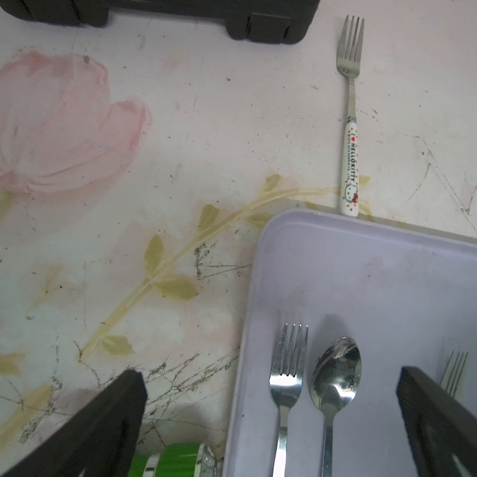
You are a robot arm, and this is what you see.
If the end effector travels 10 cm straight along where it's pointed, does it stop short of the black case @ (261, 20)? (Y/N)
Y.
